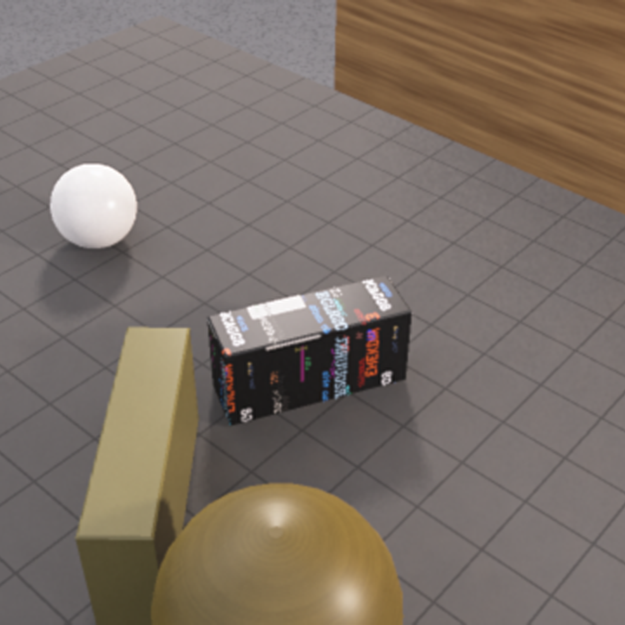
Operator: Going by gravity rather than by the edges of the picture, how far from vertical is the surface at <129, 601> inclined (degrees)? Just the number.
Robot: 0
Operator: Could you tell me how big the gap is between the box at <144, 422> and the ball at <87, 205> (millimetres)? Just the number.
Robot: 106
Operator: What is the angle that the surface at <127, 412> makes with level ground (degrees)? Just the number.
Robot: 0
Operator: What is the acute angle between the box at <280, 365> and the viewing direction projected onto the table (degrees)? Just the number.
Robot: 69
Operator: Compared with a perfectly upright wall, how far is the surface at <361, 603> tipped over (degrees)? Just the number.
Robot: 40
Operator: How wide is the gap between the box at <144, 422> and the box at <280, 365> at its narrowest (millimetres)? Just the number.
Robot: 10
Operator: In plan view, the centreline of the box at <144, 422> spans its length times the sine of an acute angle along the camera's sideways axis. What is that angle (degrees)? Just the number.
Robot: 1
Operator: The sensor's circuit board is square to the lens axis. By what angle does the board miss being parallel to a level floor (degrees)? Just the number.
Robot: 50
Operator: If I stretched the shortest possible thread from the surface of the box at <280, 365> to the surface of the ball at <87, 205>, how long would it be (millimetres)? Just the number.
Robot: 100
